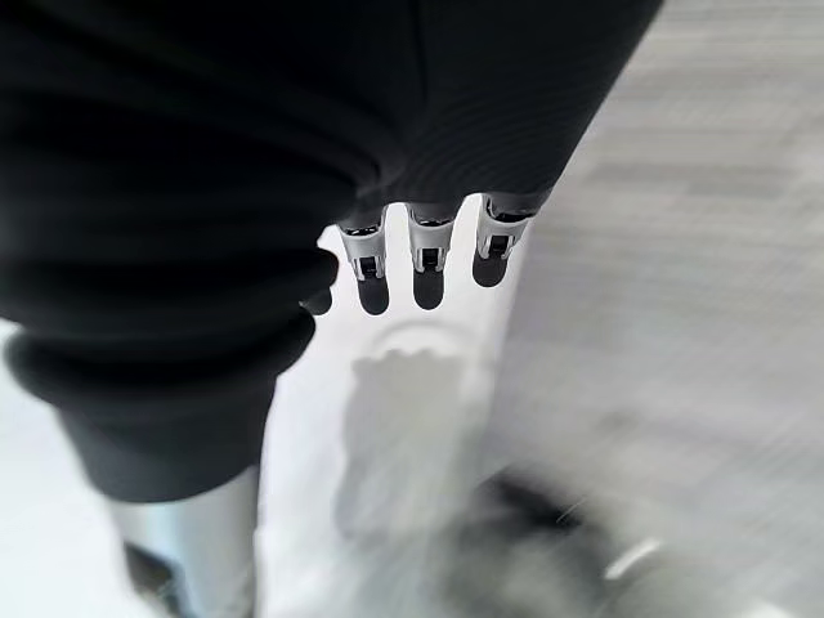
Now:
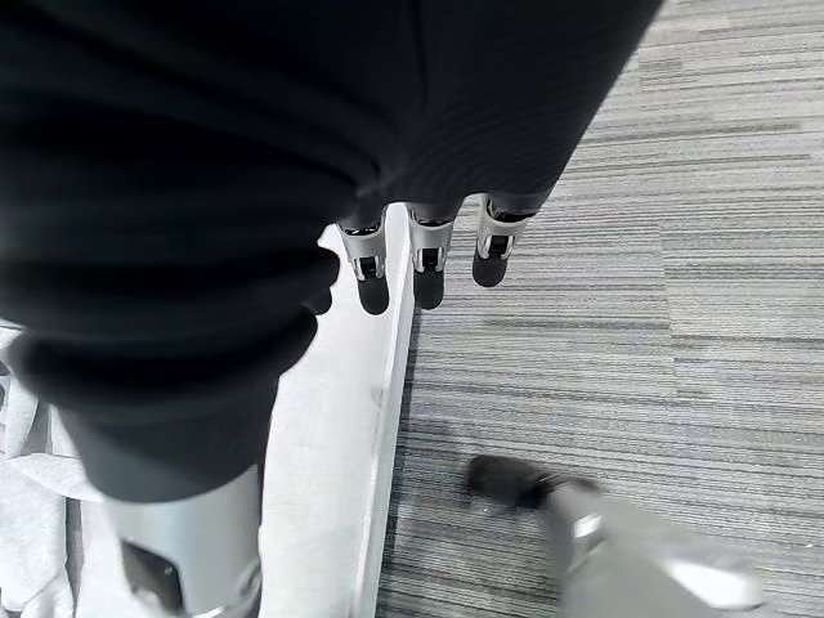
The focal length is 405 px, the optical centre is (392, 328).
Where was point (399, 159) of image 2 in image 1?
on the gripper
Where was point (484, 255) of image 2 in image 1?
on the gripper
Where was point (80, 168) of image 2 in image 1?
on the gripper
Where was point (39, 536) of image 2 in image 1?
hidden
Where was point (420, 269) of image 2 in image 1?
on the gripper
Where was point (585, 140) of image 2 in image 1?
[698, 61]
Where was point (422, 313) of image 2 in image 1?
hidden
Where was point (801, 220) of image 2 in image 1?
out of view
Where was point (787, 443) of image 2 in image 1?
out of view
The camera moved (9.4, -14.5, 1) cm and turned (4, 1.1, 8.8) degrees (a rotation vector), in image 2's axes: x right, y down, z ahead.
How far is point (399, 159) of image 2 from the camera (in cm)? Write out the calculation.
In image 1: it moves with the camera, so can't triangulate
Depth by eye ≈ 6.3 cm
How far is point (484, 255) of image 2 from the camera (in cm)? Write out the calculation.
In image 1: it moves with the camera, so can't triangulate
Depth by eye ≈ 17.9 cm
